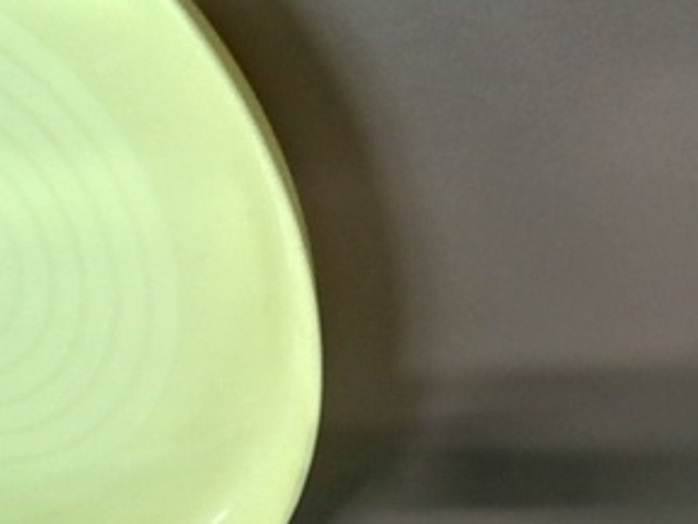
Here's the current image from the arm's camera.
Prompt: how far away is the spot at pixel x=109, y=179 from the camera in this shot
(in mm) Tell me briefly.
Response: In this image, the depth of the spot at pixel x=109, y=179 is roughly 179 millimetres.

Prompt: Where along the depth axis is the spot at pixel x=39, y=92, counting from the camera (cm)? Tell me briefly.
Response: From the lens, the spot at pixel x=39, y=92 is about 17.6 centimetres away.

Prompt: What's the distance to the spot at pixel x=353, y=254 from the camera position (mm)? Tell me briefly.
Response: Looking through the camera, the spot at pixel x=353, y=254 is about 174 millimetres away.

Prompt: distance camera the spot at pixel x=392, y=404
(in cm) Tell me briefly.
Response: Relative to the camera, the spot at pixel x=392, y=404 sits at a depth of 18.5 centimetres.

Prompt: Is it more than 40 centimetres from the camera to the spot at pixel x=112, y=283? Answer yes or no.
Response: no

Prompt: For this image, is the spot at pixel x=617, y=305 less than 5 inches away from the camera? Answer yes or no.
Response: no

